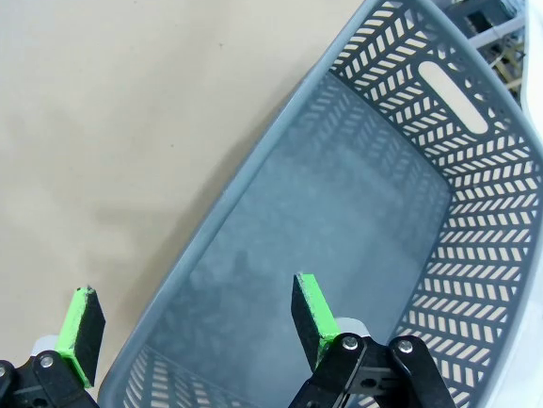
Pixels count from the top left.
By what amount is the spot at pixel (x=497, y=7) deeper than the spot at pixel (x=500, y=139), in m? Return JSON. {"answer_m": 1.168}
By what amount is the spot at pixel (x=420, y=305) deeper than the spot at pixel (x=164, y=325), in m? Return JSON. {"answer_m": 0.061}
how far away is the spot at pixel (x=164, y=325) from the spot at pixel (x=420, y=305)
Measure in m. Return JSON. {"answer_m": 0.223}
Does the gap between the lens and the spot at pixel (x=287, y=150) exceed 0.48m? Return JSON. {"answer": false}
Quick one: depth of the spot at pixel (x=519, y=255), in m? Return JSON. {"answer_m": 0.223}
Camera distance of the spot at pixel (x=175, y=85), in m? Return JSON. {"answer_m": 0.252}
